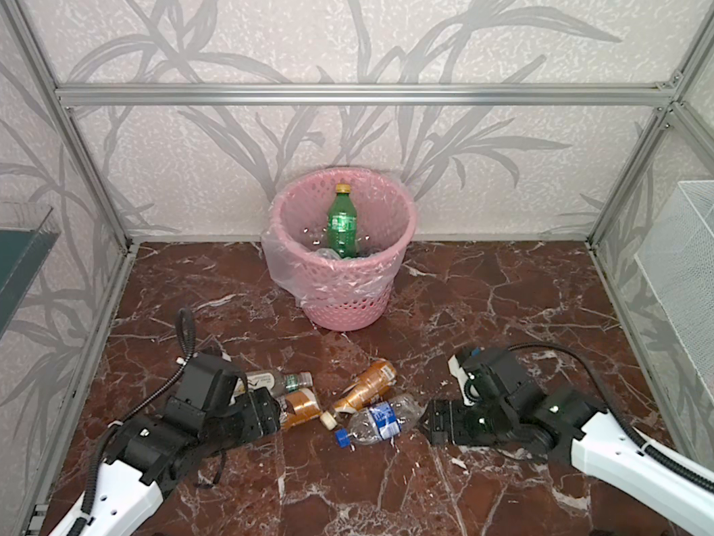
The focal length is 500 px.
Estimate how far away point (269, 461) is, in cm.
88.5
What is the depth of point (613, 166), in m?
1.130
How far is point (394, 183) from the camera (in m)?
0.987
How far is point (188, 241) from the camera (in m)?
1.253
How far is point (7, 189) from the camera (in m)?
0.863
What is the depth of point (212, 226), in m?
1.262
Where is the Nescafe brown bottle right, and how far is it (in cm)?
(373, 384), 93.0 cm
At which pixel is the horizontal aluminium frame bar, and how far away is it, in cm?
(621, 94), 96.1 cm
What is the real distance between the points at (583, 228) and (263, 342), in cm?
86.1
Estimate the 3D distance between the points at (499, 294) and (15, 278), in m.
0.934
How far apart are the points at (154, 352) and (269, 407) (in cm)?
44.1
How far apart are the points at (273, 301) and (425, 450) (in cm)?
45.9
